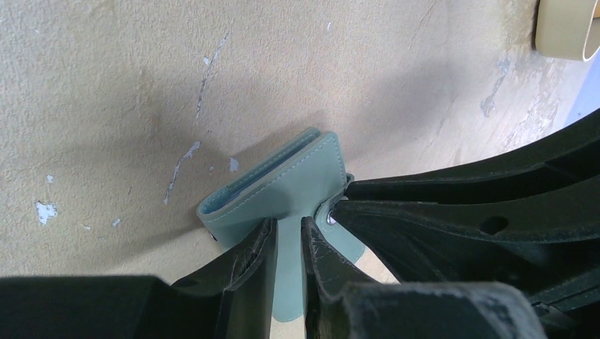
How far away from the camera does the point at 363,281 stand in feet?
0.26

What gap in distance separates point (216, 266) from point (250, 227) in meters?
0.06

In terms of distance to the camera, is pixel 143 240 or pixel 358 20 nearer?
pixel 143 240

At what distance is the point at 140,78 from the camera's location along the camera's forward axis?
0.11 m

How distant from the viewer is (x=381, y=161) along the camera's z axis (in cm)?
21.9

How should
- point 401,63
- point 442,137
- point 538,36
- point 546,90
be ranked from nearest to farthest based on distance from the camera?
point 401,63 < point 442,137 < point 538,36 < point 546,90

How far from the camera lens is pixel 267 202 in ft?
0.47

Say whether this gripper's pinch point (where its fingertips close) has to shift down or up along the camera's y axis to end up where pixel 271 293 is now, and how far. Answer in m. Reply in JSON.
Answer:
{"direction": "down", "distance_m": 0.024}

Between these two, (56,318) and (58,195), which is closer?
(56,318)

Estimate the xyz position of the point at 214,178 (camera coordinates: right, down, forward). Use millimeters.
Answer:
(-42, 3, 140)

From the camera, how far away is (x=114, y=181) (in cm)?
11.4

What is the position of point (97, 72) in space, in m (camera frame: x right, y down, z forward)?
(-0.067, -0.033, 0.098)

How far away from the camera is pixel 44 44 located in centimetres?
8.8

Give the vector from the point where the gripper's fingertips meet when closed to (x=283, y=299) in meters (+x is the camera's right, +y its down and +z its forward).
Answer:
(-0.005, 0.051, 0.033)

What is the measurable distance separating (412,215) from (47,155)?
136 mm

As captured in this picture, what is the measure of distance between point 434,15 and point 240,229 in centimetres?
17.8

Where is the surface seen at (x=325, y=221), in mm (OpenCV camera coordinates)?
(12, 28, 176)

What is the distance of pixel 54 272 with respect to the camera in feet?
0.37

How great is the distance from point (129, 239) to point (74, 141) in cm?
4.6

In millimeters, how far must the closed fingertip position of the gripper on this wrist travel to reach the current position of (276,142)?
41

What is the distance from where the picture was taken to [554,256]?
0.10 metres

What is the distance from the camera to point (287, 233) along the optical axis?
16.1 cm

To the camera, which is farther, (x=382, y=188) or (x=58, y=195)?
(x=382, y=188)

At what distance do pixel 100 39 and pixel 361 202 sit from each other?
0.404 feet

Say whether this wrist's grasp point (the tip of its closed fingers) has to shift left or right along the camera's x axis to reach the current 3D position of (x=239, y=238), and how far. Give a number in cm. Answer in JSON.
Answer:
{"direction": "left", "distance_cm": 2.3}

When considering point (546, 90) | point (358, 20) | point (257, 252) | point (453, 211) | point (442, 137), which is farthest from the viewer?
point (546, 90)
